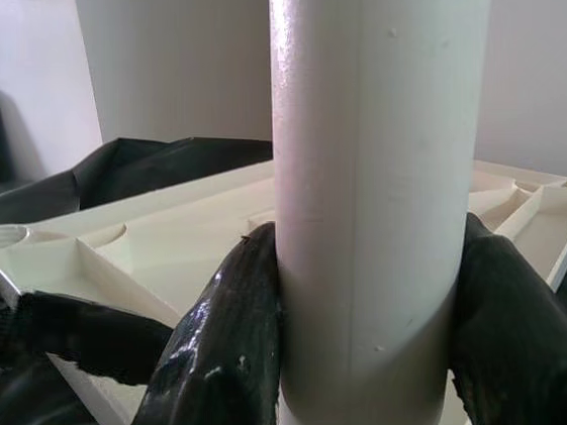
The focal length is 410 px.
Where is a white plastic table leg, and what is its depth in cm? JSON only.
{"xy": [378, 43], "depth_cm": 5.8}
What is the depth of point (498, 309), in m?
0.062
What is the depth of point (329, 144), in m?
0.062
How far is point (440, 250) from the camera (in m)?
0.066
